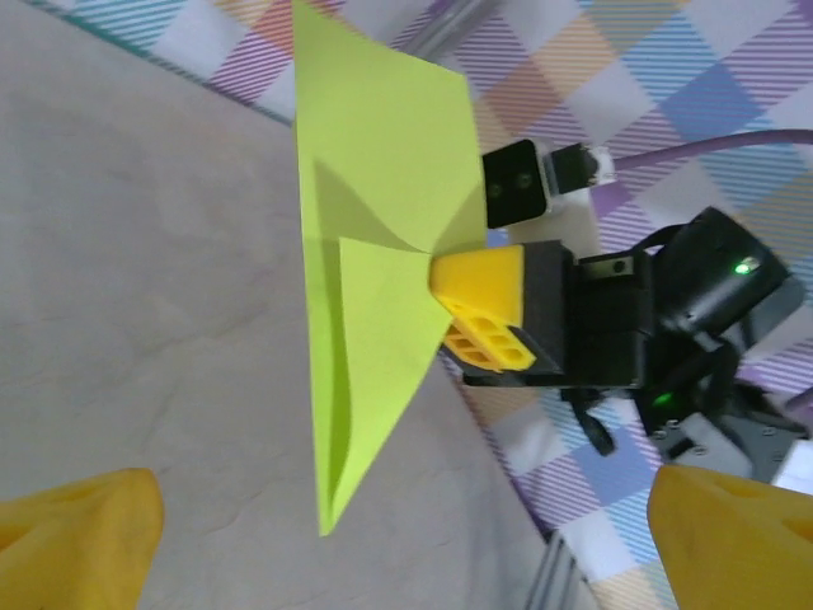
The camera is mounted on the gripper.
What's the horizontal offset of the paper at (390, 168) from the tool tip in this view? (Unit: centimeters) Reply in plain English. To line the gripper up with the paper at (390, 168), it needs to move 0.4 centimeters left.
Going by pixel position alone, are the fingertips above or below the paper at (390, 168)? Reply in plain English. In the photo, the fingertips are below the paper at (390, 168).
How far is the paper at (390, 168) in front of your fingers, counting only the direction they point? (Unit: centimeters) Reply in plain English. The forward offset of the paper at (390, 168) from the gripper's fingertips along the approach axis is 13.1 centimeters.
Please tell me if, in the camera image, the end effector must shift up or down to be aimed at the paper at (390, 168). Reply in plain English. From the wrist cam's viewpoint, getting the tool on the paper at (390, 168) means going up.
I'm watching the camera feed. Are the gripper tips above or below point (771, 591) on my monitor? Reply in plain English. In the image, the gripper tips are above point (771, 591).
